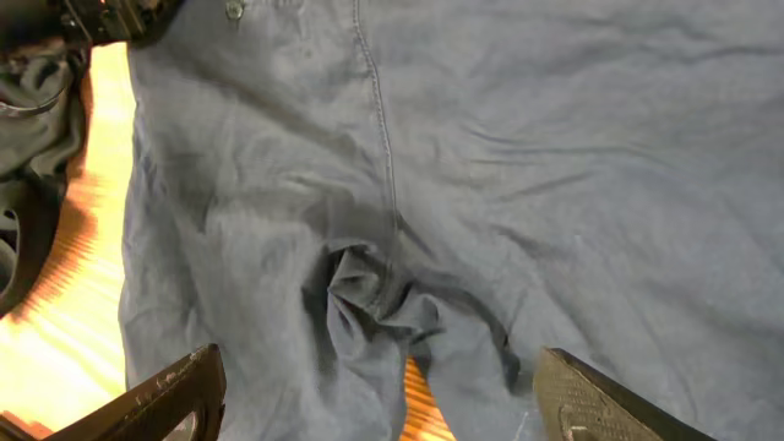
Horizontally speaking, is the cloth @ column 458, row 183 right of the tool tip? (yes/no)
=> Yes.
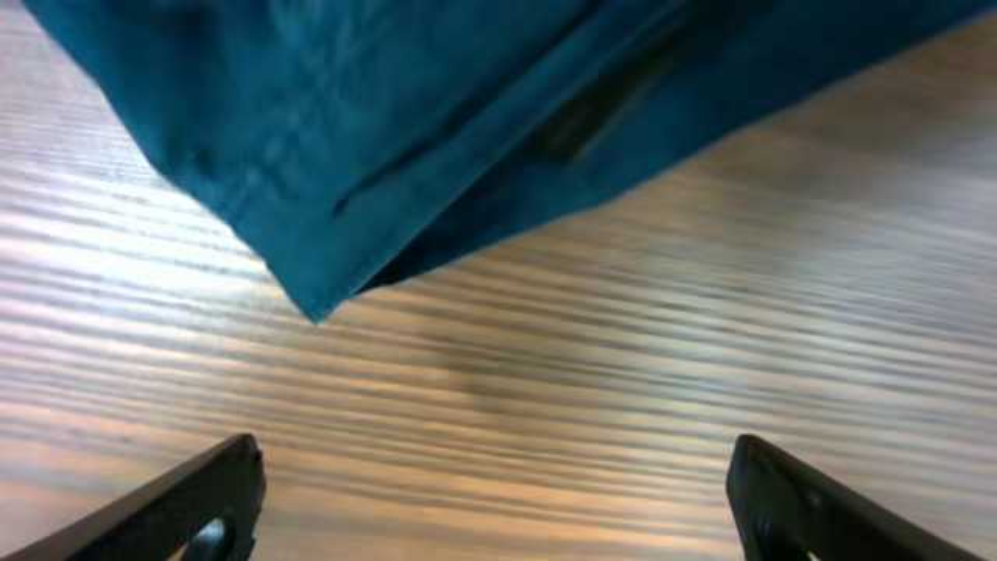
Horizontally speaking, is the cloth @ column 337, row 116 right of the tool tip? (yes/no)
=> No.
